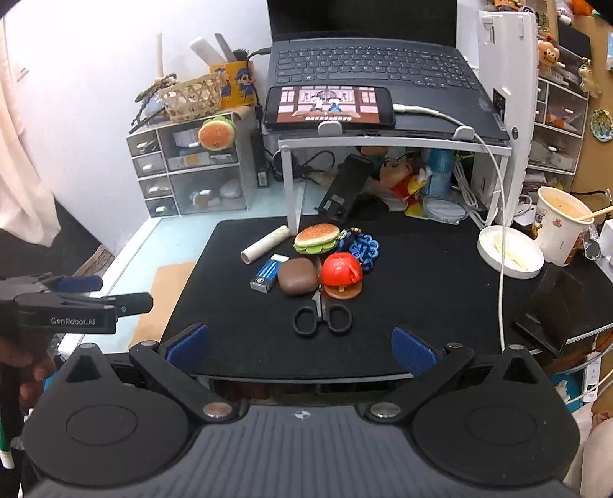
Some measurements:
Input: Work out how far the spot at column 298, row 122 is from the camera's viewpoint. Answer in centimeters.
Output: About 31.8 centimeters.
Input: Work out how far the spot at column 229, row 364 is from the camera's viewpoint. Answer in centimeters.
Output: About 26.3 centimeters.
Input: Work out how far the spot at column 538, row 218 is from the camera's viewpoint. Answer in centimeters.
Output: About 32.5 centimeters.
Input: Work out how far the spot at column 112, row 438 is from the camera's viewpoint. Answer in centimeters.
Output: About 3.8 centimeters.
Input: Work out how far the spot at column 116, row 158 is from the camera's viewpoint. Answer in centimeters.
Output: About 60.1 centimeters.
